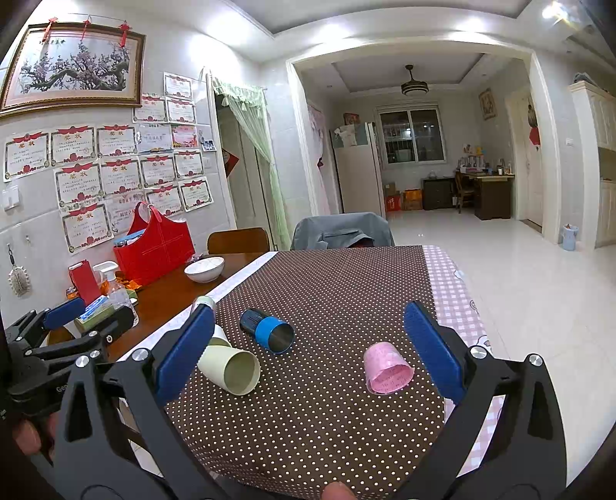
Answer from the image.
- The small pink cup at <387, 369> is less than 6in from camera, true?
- no
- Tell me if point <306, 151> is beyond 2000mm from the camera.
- yes
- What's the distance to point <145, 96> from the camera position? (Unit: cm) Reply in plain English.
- From the lens, point <145, 96> is about 100.4cm away.
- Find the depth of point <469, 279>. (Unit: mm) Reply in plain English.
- The distance between the lens and point <469, 279> is 1705mm.
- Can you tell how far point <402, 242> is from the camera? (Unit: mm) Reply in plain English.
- The distance from the camera to point <402, 242> is 2915mm.
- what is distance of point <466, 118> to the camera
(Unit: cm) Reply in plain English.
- Point <466, 118> appears at a camera distance of 374.0cm.
